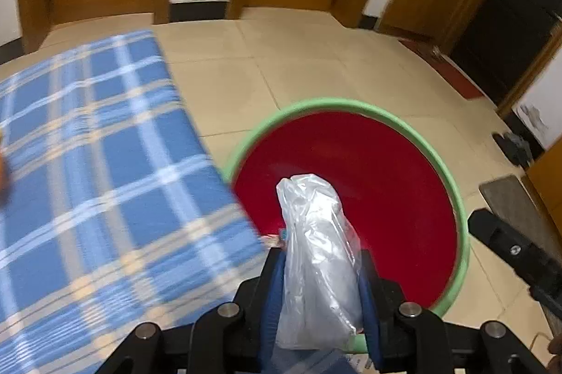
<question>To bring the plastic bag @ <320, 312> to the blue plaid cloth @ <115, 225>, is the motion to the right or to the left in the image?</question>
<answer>Left</answer>
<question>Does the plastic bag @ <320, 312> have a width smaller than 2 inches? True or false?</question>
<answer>True</answer>
